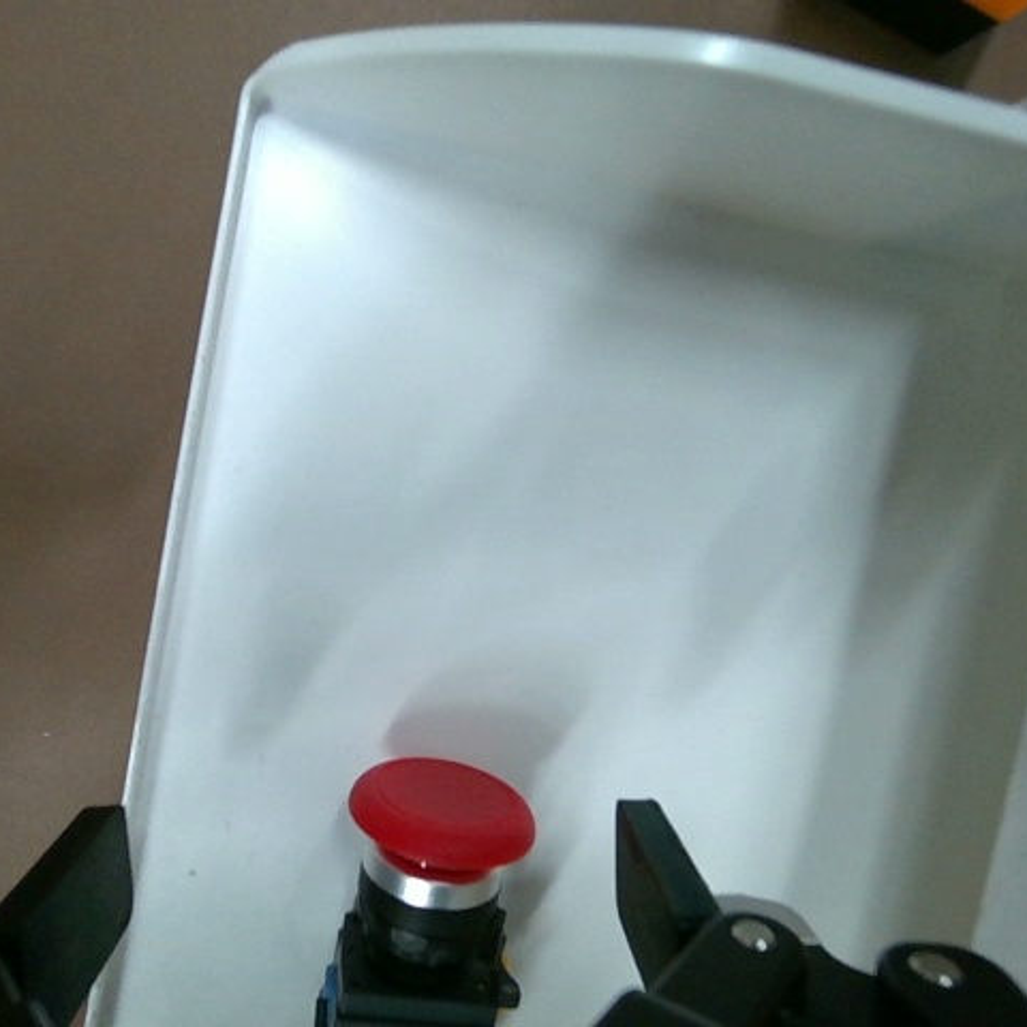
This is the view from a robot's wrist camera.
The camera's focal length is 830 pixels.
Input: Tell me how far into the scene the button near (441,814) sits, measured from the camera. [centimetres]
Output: 16.9 centimetres.
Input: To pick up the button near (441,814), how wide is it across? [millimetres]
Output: Somewhere near 26 millimetres.
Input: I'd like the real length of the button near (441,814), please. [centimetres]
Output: It comes to about 3.9 centimetres.
